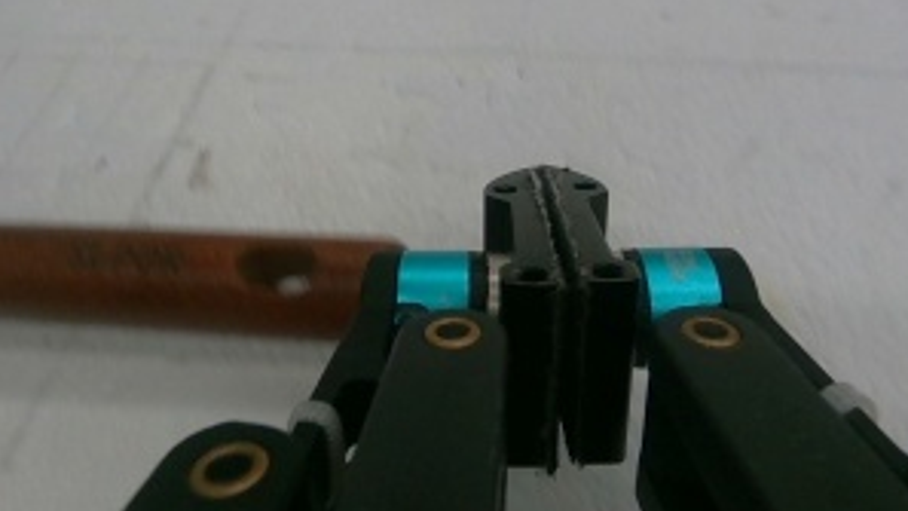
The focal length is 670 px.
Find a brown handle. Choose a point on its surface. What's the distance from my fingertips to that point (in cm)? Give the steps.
Where the fingertips would meet: pixel (523, 240), depth ≈ 11.2 cm
Brown handle: pixel (252, 286), depth ≈ 10.0 cm
Forward = object depth − fingertip depth = 10.0 − 11.2 = -1.2 cm
Right of the fingertips ≈ -4.2 cm
Down from the fingertips ≈ 0.6 cm
Total distance = √(forward² + right² + down²) = √((-1.2)² + (-4.2)² + 0.6²) = 4.4 cm
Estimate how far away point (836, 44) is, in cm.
14.8
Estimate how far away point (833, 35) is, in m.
0.150
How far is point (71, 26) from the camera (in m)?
0.180
